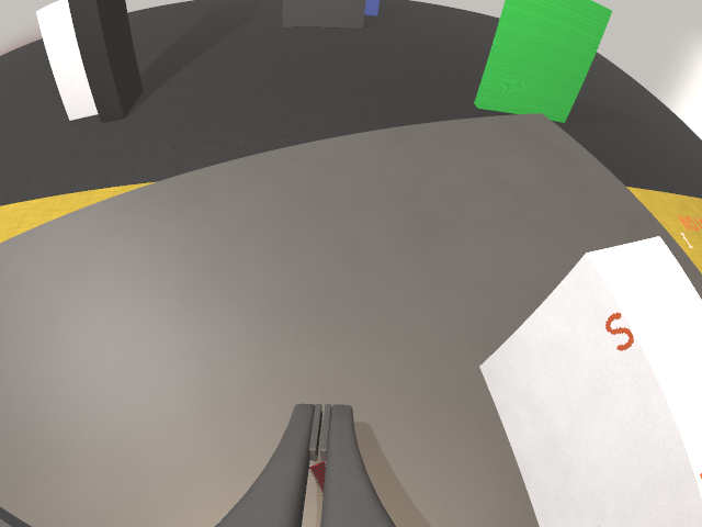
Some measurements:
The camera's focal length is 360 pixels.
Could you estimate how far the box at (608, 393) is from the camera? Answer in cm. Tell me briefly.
Around 6.9 centimeters.
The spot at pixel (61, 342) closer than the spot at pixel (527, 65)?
yes
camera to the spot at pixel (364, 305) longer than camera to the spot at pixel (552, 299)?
yes
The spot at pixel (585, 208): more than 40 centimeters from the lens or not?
no
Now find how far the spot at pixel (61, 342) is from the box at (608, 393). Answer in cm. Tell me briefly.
It's about 19.7 centimeters.
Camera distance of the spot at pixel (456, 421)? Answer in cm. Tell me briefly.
About 11.9 centimeters.
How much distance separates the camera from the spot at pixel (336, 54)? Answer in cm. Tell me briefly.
Roughly 189.4 centimeters.
